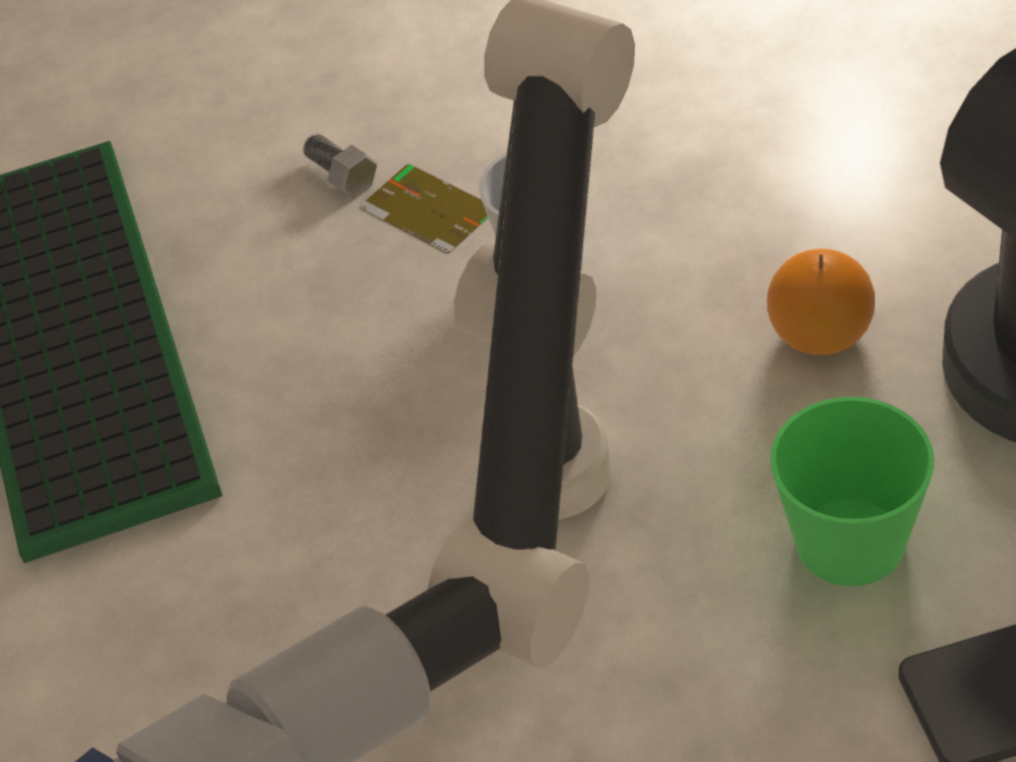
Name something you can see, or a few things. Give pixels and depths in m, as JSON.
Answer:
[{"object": "bolt", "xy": [341, 164], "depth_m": 1.413}, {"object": "card", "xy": [427, 207], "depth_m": 1.417}]

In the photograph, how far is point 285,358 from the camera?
4.390ft

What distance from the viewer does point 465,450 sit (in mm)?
1267

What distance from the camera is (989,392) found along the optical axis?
1204mm

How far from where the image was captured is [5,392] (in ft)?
4.346

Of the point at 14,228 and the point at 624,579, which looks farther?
the point at 14,228

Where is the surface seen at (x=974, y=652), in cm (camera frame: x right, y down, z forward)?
(26.1, 15.2, 111.7)

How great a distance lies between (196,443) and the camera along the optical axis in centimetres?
127.9

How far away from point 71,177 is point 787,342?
21.52 inches

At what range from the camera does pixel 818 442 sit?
1170 millimetres

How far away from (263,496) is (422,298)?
18.9 cm

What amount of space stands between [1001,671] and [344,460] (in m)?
0.428

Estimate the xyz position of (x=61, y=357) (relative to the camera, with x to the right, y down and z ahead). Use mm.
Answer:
(-300, -16, 1340)

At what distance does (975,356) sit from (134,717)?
551 mm

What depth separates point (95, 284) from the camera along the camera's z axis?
1382mm

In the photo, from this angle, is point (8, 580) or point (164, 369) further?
point (164, 369)

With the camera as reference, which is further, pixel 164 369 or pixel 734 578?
pixel 164 369

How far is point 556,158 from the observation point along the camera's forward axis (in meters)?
1.025
